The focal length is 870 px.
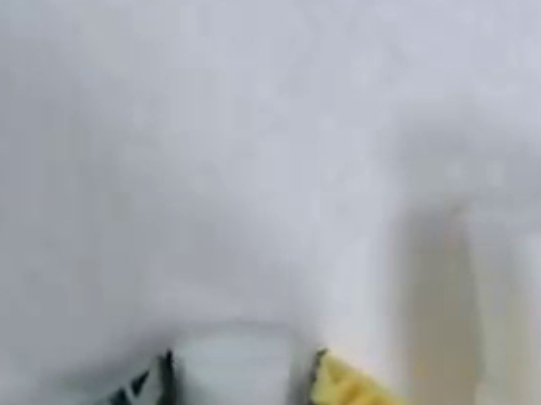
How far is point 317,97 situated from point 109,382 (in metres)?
0.05

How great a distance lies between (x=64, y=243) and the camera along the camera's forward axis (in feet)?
0.42

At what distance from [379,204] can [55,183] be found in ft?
0.15

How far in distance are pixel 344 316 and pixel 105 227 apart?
38 mm

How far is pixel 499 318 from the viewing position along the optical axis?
12.7 cm

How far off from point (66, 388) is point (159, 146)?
0.134 ft

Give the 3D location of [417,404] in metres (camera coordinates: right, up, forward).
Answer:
(0.023, -0.031, 0.135)

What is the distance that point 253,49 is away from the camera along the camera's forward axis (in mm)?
121

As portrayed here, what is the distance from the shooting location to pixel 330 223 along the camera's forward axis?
128mm

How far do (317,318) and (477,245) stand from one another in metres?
0.03

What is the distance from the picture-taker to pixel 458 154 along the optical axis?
12.7cm

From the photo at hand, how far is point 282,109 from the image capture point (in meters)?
0.12

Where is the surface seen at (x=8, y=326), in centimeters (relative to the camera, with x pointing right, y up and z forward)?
(-3.9, -1.9, 13.0)

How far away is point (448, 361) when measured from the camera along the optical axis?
13.3 cm

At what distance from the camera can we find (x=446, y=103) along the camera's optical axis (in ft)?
0.41

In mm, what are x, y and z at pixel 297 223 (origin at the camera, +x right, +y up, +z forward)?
(4, -3, 128)

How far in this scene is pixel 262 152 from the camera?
12.5 cm
